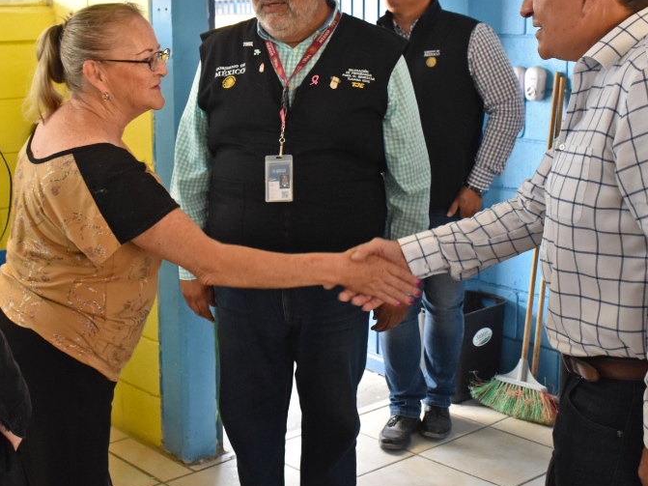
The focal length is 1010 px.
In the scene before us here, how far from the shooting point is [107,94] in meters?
2.26

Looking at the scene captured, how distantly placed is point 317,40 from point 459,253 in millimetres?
867

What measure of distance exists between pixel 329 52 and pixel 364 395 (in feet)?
6.98

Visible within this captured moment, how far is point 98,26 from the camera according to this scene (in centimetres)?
227

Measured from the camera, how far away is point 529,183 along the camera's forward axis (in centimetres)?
228

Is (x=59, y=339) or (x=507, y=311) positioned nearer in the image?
(x=59, y=339)

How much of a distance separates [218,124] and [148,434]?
1618 millimetres

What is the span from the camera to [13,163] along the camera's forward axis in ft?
13.3

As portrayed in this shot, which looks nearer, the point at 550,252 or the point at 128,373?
the point at 550,252

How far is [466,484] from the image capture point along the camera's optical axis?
3721 mm

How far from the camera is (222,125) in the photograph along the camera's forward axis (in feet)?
9.55

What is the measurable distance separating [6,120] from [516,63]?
2.23 m

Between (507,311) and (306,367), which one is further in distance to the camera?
(507,311)

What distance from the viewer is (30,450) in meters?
2.25

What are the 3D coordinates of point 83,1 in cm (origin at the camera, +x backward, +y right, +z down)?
(-399, -97, -97)

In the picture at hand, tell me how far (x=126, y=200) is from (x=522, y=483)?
2197 millimetres

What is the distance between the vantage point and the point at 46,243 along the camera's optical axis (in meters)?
2.16

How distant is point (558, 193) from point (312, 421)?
52.1 inches

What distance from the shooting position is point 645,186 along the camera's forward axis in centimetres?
169

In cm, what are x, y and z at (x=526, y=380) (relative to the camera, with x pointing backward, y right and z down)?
(-448, 88, 59)

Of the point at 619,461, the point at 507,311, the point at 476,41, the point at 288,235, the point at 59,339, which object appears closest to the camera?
the point at 619,461

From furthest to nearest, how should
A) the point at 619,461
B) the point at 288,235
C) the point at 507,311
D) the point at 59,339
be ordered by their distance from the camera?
the point at 507,311 > the point at 288,235 > the point at 59,339 > the point at 619,461

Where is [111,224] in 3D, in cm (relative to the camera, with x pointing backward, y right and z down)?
(-212, -45, -4)
